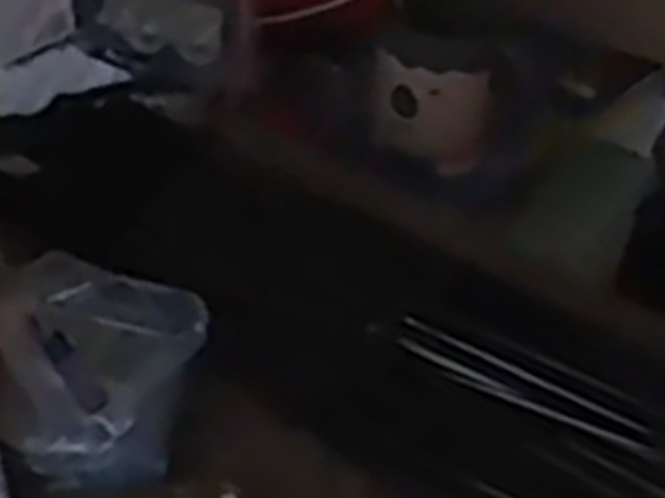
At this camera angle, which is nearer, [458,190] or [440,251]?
[440,251]

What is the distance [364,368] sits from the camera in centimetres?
72.2

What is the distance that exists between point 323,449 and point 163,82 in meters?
0.314

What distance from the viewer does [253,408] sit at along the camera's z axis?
0.691 meters

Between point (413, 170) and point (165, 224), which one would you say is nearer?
point (165, 224)

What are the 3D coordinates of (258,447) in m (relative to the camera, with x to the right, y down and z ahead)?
(-0.033, 0.089, 0.676)

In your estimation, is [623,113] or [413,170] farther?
[623,113]

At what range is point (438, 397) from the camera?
70.5 centimetres

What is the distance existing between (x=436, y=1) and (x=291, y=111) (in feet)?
0.393

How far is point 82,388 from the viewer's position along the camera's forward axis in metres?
0.659

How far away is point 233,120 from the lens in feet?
2.938

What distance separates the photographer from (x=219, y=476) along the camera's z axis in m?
0.662

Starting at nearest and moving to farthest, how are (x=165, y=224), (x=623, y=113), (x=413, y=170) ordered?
(x=165, y=224) < (x=413, y=170) < (x=623, y=113)

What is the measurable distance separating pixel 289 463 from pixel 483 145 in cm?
35.7

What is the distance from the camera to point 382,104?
97.7 cm

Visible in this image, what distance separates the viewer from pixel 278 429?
2.256 ft

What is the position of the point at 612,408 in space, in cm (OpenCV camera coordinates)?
(12.9, 7.4, 69.1)

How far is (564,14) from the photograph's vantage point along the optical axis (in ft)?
3.690

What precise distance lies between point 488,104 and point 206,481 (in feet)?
1.253

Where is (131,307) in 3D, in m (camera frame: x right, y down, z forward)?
(-0.095, 0.028, 0.713)

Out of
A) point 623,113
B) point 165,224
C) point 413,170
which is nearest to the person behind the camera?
point 165,224

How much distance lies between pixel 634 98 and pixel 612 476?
0.702m

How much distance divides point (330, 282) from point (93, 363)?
141mm
